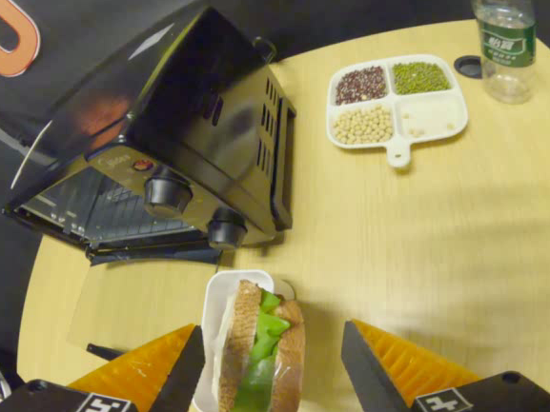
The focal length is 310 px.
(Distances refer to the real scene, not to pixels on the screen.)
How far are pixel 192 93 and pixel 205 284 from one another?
0.758 ft

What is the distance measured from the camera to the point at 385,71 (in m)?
0.330

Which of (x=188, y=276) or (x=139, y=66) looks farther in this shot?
(x=188, y=276)

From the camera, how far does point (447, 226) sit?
231 millimetres

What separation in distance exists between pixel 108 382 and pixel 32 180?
0.940 feet

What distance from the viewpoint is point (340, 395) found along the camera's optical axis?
7.97 inches

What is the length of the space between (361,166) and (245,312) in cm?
21.2

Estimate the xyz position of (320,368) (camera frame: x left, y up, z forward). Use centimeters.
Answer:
(-4.0, -15.7, 22.5)

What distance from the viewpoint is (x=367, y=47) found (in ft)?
1.344

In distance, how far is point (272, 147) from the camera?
31.7 centimetres

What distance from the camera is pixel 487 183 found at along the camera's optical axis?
0.746 feet

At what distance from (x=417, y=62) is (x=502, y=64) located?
12.5cm

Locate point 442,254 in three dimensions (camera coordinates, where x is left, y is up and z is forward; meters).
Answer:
(-0.138, -0.045, 0.223)

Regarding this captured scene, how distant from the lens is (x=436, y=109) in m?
0.276

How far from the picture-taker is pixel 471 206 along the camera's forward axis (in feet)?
0.746

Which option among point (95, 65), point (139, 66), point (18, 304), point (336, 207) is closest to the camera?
point (139, 66)

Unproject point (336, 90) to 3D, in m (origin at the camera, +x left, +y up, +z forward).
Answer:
(-0.079, 0.167, 0.363)

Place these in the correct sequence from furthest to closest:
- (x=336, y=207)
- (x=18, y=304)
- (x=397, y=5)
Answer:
(x=18, y=304)
(x=397, y=5)
(x=336, y=207)

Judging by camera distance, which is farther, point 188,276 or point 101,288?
point 101,288

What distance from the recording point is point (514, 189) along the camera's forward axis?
211mm

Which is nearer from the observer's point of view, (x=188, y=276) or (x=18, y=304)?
(x=188, y=276)

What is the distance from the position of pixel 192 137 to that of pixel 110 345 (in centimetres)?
38.8

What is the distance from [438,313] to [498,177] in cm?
14.7
